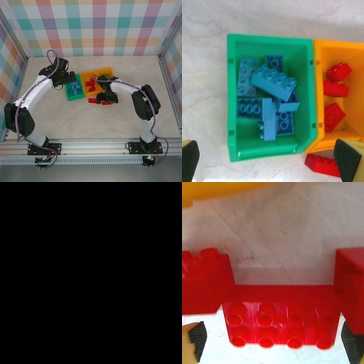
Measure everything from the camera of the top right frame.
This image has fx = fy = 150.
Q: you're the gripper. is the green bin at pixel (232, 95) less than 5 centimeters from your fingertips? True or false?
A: False
